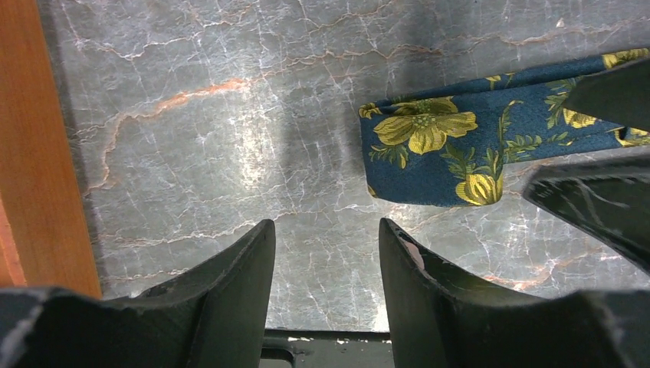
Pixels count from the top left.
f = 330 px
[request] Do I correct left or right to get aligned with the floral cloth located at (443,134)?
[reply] The lateral correction needed for the floral cloth located at (443,134) is to the right.
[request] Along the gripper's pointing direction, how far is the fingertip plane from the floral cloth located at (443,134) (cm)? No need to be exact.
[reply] In the gripper's forward direction, the gap from the tips to the floral cloth located at (443,134) measures 3 cm.
